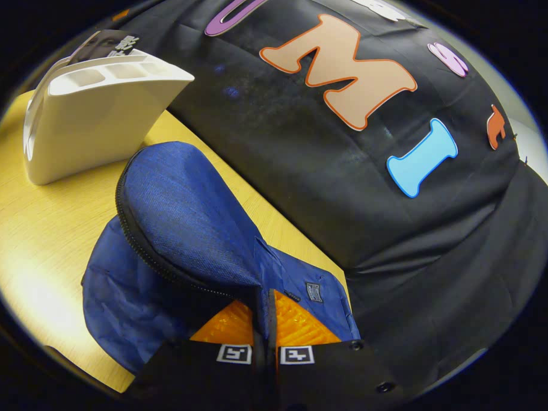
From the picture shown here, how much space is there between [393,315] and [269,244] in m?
0.69

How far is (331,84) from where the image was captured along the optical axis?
0.40 m

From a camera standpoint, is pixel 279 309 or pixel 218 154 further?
pixel 218 154

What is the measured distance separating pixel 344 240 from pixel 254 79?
639 mm

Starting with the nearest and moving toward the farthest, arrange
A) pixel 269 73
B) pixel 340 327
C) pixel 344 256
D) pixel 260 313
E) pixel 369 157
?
pixel 260 313
pixel 340 327
pixel 269 73
pixel 369 157
pixel 344 256

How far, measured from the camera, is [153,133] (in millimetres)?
377

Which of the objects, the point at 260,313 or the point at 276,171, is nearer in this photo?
the point at 260,313

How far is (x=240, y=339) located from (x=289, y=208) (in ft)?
1.75

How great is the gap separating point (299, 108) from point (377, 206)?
40.5 cm

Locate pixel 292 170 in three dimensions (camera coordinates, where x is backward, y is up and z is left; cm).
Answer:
(-54.7, 11.5, -5.3)

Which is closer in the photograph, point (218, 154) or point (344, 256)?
point (218, 154)

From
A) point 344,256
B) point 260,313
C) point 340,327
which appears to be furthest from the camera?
point 344,256

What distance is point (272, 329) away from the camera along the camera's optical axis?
81mm

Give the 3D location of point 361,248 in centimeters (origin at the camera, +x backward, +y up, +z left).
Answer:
(-62.2, -17.3, -31.3)

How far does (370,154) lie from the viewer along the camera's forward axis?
489 millimetres

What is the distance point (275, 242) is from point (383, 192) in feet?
1.24

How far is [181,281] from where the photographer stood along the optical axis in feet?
0.30

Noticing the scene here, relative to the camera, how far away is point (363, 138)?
472 mm

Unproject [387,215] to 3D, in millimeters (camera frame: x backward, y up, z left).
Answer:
(-554, -33, -374)

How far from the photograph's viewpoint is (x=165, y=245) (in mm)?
92

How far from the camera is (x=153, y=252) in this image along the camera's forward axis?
3.42 inches

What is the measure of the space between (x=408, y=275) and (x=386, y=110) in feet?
2.30

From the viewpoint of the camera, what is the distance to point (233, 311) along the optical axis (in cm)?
9.7
